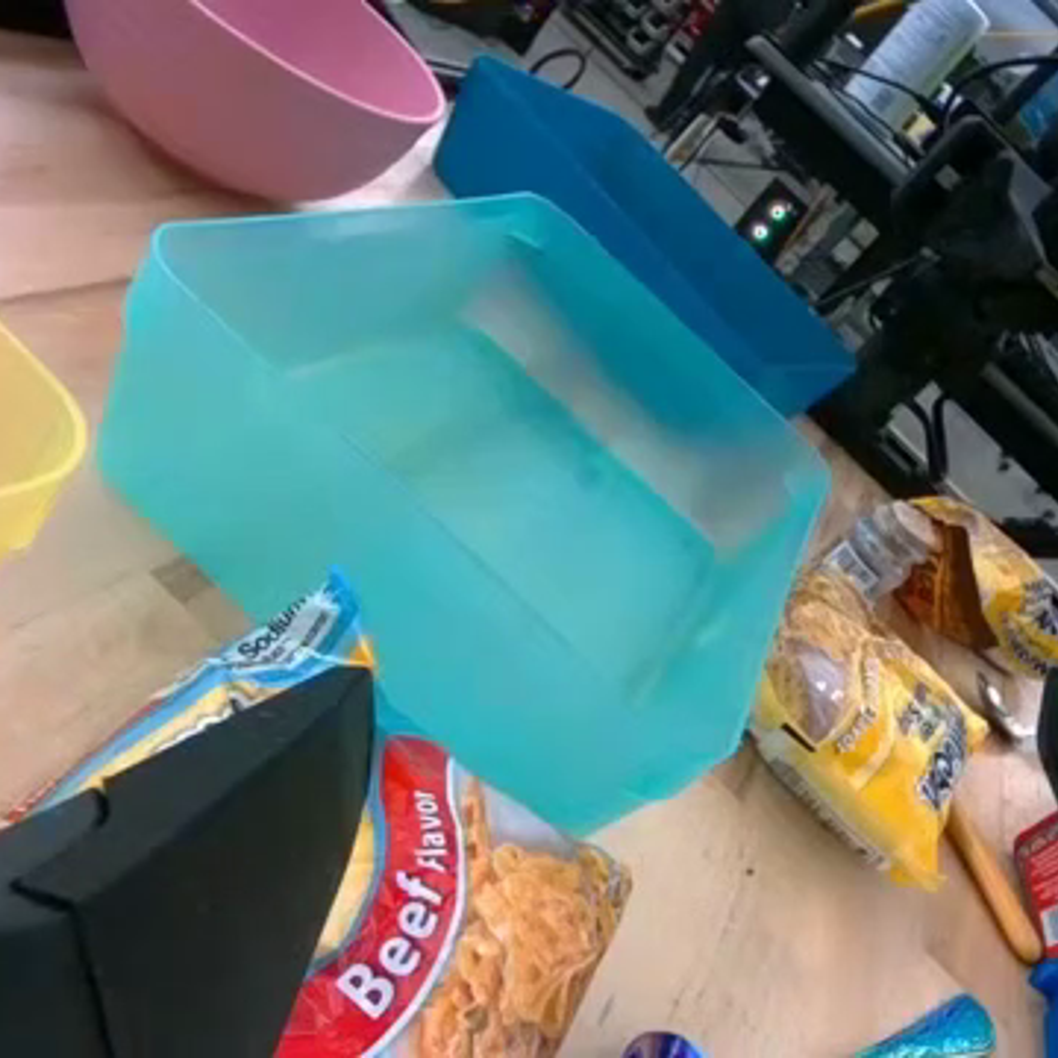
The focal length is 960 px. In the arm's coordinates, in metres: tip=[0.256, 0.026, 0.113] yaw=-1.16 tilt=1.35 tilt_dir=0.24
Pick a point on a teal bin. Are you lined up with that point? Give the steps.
Teal bin: pixel (421, 409)
Where the gripper would land if lowered straight down: (355, 1014)
Gap right in the picture ≈ -0.013 m, after correcting for the viewing angle (in raw pixels, the point is right of the landing spot)
Gap up in the picture ≈ 0.255 m
Picture right, in the arm's axes = (cos(yaw), sin(yaw)) = (cos(-1.16), sin(-1.16)) = (0.399, -0.917)
Picture up, in the arm's axes = (-sin(yaw), cos(yaw)) = (0.917, 0.399)
Move = gap right × picture right + gap up × picture up = -0.013 × (0.399, -0.917) + 0.255 × (0.917, 0.399) = (0.229, 0.114) m
New position = tip + move = (0.256, 0.026) + (0.229, 0.114) = (0.485, 0.140) m
Distance to move = √(0.229² + 0.114²) = 0.256 m
Lined up (within 0.02 m)? 0.256 ≥ 0.02, so no
